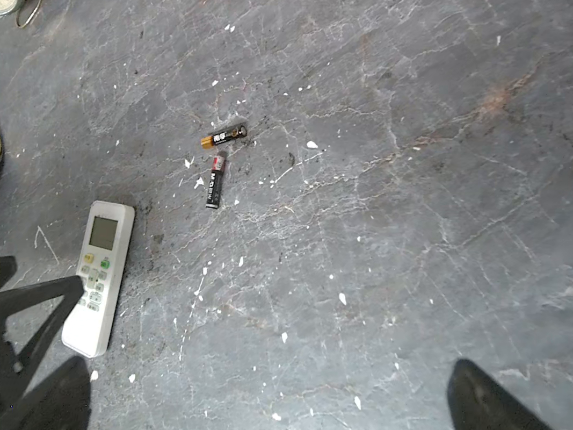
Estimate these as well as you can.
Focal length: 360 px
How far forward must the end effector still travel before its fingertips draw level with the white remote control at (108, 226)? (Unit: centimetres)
22.9 cm.
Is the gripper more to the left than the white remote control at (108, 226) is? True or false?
False.
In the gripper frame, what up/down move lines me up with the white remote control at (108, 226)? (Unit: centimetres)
Down by 11.7 cm.
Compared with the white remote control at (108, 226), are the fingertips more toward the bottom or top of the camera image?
Bottom.
